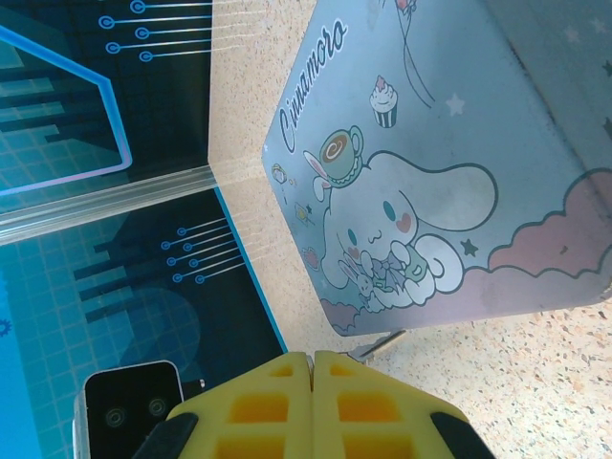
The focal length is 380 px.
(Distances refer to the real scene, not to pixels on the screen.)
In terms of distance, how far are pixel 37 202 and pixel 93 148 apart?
17.0cm

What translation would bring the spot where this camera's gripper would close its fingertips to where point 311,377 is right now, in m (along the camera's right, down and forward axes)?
(-0.001, -0.005, -0.016)

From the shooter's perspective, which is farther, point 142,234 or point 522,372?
point 142,234

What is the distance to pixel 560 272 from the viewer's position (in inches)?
3.50

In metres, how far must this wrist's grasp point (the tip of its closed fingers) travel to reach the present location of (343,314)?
0.12

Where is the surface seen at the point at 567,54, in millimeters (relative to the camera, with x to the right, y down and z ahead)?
(61, -42, 87)

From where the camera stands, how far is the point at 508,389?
0.22 metres

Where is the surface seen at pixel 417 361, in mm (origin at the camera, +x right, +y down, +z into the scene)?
(87, 102, 296)

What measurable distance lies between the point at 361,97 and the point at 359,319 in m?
0.11

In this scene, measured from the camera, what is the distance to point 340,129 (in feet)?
0.51

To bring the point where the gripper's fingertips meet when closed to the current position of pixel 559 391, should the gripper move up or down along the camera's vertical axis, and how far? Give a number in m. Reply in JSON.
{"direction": "down", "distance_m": 0.045}

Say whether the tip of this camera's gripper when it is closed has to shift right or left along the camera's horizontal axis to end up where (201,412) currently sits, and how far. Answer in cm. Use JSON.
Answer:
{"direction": "left", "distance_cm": 2.0}

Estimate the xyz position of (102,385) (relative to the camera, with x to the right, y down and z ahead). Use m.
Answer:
(-0.094, 0.070, 0.170)

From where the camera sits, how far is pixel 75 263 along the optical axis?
701mm

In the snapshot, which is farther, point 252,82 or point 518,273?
point 252,82

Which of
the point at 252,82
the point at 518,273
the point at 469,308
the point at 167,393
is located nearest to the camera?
the point at 518,273

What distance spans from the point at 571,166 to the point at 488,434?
0.758 feet

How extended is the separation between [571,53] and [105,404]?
21.0cm

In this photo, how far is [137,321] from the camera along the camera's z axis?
2.263 ft

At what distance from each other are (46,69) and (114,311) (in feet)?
1.36

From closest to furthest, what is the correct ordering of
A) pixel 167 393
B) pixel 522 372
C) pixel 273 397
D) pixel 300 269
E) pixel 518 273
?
pixel 273 397 < pixel 518 273 < pixel 167 393 < pixel 522 372 < pixel 300 269

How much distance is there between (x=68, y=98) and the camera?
526 millimetres

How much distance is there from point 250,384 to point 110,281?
2.397 ft

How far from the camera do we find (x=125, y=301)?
0.70 m

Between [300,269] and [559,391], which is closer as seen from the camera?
[559,391]

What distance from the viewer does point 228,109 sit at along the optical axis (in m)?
0.54

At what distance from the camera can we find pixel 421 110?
0.368 ft
